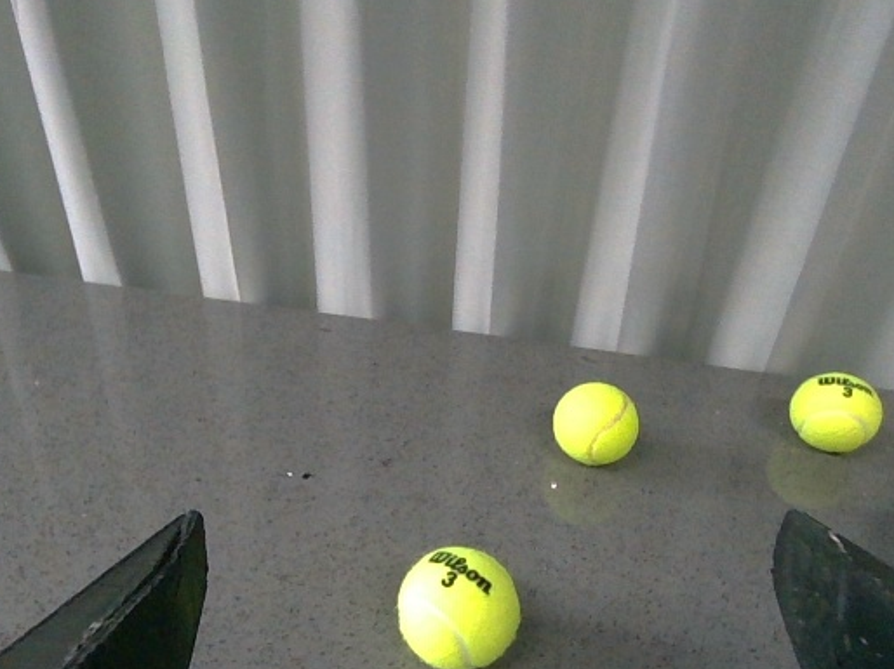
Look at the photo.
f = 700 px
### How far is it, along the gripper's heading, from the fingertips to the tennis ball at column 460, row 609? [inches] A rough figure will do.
7

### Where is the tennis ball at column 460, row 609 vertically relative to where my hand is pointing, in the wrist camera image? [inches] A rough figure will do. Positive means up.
-8

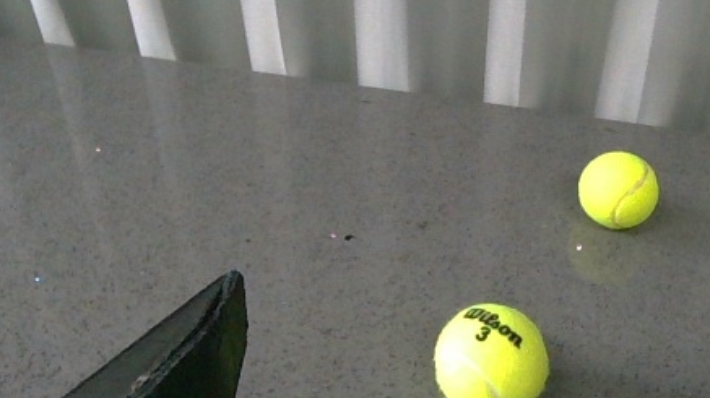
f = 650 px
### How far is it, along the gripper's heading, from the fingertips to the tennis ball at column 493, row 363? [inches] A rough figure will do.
7

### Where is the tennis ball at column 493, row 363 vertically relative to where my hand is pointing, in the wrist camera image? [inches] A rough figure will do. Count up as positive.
-8

